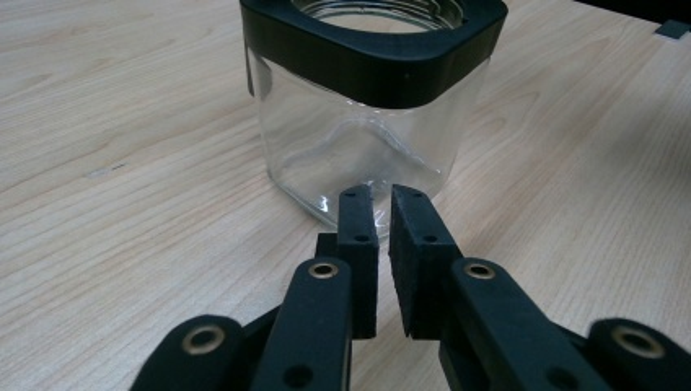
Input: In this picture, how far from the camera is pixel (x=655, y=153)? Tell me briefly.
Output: Around 0.33 metres.
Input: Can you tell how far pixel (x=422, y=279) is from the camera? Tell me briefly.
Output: About 0.08 metres from the camera.
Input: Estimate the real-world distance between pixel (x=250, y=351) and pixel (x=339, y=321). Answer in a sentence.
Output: I'd say 0.02 metres.
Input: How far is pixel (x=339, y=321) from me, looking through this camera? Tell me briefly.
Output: Estimated at 0.06 metres.
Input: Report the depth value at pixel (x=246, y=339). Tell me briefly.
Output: Around 0.06 metres.
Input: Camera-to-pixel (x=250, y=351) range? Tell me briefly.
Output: Looks like 0.06 metres.
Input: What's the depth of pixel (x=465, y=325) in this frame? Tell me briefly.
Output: 0.07 metres from the camera.
